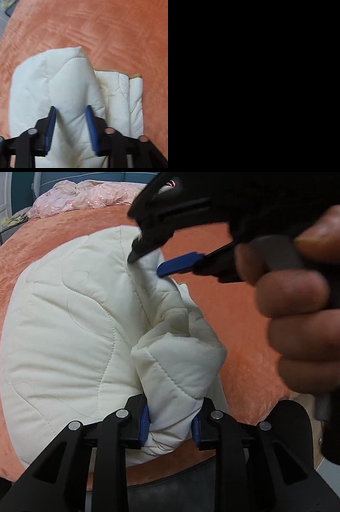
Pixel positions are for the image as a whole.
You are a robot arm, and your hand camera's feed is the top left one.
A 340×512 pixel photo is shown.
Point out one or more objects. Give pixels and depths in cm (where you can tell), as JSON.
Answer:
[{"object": "garment", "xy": [55, 83]}, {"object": "orange bedspread", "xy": [144, 21], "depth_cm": 25.1}]

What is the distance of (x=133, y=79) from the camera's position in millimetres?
204

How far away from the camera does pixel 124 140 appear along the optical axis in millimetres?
68

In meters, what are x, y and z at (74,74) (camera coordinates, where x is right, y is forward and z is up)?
(-0.010, 0.119, 0.009)

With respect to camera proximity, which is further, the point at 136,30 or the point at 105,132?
the point at 136,30

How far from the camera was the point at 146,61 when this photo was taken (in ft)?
0.739

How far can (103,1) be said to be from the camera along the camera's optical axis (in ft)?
1.112

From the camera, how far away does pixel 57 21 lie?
0.410 m

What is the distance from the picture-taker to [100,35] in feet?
0.974

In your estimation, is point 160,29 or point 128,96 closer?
point 128,96

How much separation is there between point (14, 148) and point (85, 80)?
9.4 centimetres

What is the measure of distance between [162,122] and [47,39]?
0.440 m

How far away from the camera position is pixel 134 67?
0.767 ft

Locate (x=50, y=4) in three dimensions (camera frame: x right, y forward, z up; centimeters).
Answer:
(-17.6, 50.5, 44.2)

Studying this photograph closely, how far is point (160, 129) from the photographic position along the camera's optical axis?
17.2 cm

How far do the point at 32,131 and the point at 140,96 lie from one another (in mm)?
188

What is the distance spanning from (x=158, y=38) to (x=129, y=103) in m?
0.185

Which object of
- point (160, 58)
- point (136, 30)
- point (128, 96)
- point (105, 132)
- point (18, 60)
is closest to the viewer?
point (105, 132)
